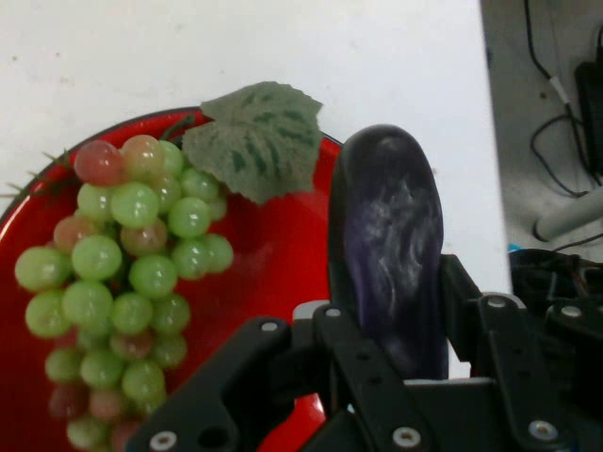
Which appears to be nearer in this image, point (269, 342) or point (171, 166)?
point (269, 342)

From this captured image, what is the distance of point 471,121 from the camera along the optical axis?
14.42 inches

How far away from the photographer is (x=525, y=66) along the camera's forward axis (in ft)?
3.416

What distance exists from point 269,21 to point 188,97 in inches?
2.97

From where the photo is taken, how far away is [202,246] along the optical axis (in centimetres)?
28.1

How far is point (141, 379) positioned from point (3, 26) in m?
0.240

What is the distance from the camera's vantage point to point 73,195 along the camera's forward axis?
29.8 cm

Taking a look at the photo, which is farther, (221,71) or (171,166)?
(221,71)

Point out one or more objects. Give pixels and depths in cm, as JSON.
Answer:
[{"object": "eggplant", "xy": [391, 244], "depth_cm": 18.6}, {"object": "grapes", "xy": [152, 276], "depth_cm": 25.8}, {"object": "leaf", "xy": [251, 137], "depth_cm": 29.7}]

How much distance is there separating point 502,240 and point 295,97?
15.3cm

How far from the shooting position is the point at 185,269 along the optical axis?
27.3 centimetres

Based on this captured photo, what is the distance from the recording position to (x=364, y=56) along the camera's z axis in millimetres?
372

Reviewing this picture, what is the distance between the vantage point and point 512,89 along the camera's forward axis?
1027 mm

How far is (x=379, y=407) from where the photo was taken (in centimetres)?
10.7

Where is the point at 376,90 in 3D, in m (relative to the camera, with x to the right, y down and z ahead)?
(0.048, -0.087, 0.367)

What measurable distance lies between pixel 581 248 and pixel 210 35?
0.806 meters

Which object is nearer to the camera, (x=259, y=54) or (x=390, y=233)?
(x=390, y=233)

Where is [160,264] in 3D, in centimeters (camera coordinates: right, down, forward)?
(-6.5, 1.8, 26.3)
